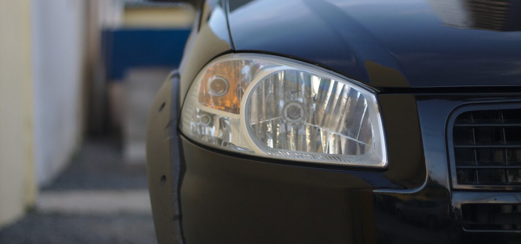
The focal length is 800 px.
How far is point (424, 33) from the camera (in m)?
1.73
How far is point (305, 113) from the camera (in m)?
1.69
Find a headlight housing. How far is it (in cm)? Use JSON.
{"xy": [284, 111], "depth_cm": 169.5}
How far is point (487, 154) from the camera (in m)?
1.68
